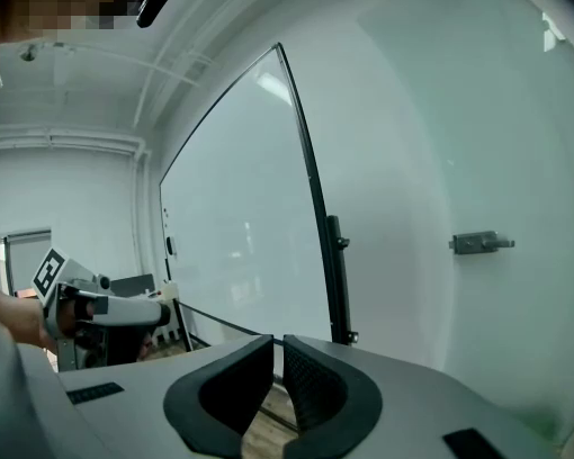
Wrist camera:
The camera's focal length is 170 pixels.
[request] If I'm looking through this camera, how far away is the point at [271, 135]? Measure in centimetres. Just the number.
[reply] 43.5
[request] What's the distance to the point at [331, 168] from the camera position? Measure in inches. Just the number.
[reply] 33.3
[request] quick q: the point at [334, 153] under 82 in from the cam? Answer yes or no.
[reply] Yes
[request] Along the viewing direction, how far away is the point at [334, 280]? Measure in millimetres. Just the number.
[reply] 331
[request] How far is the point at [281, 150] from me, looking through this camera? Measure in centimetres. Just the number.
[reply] 41.6
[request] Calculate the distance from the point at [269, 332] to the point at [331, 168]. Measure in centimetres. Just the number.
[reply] 78.8
